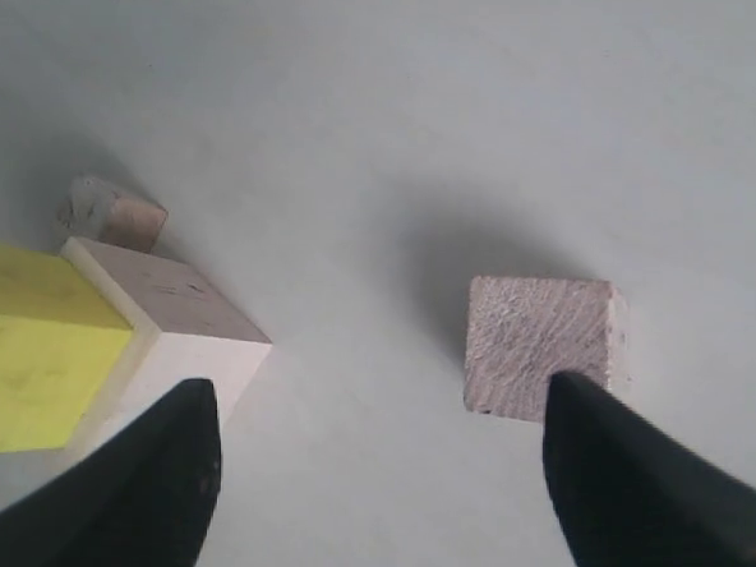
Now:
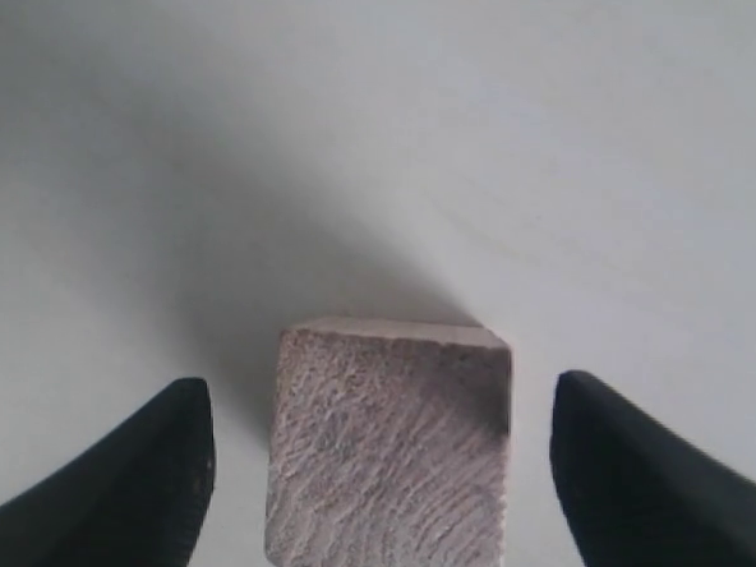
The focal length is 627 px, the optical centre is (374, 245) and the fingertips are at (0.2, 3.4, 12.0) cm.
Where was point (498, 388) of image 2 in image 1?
[603, 305]
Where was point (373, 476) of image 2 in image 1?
[526, 358]
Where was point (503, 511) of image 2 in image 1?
[608, 379]
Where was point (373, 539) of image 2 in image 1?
[527, 395]
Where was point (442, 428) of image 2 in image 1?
[568, 329]
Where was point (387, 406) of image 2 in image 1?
[534, 317]
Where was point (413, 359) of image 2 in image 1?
[549, 290]
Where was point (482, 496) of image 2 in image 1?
[594, 370]
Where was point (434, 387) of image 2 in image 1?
[563, 306]
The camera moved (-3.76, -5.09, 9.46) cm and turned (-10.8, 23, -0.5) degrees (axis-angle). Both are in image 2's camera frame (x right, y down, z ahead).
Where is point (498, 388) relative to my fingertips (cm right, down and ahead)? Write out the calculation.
Match in image 1: (603, 305)
Lens distortion: small
Without the rotation = (603, 305) rotated by (10.8, -23, 0.5) degrees = (341, 186)
Shift in y = 186 - 388 = -202 px
Pixels from centre = 186 - 245 = -59 px
Depth = (focal length * move down - pixels from centre * move ahead) / shift = (627 * (-5.09) - (-59) * 9.46) / (-202) = (-3191.43 - (-558.14)) / (-202) = -2633.29 / (-202) = 13.0 cm
Right of the camera = (x - centre x) * depth / focal length = (498 - 374) * 13.0 / 627 = 2.6 cm
Down from the camera = (y - centre y) * depth / focal length = (388 - 245) * 13.0 / 627 = 3.0 cm
From the fingertips = (right, down, depth) - fingertips = (2.6, 3.0, 13.0) - (0.2, 3.4, 12.0) = (2.4, -0.4, 1.0) cm
If I closed now, would that point be between the fingertips? maybe
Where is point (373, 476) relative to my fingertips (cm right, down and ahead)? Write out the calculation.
Match in image 1: (526, 358)
Lens distortion: small
Without the rotation = (526, 358) rotated by (10.8, -23, 0.5) degrees = (269, 236)
Shift in y = 236 - 476 = -240 px
Pixels from centre = 236 - 245 = -9 px
Depth = (focal length * move down - pixels from centre * move ahead) / shift = (627 * (-5.09) - (-9) * 9.46) / (-240) = (-3191.43 - (-85.14)) / (-240) = -3106.29 / (-240) = 12.9 cm
Right of the camera = (x - centre x) * depth / focal length = (373 - 374) * 12.9 / 627 = 0.0 cm
Down from the camera = (y - centre y) * depth / focal length = (476 - 245) * 12.9 / 627 = 4.8 cm
From the fingertips = (right, down, depth) - fingertips = (0.0, 4.8, 12.9) - (0.2, 3.4, 12.0) = (-0.2, 1.4, 0.9) cm
If I closed now, would that point be between the fingertips? maybe
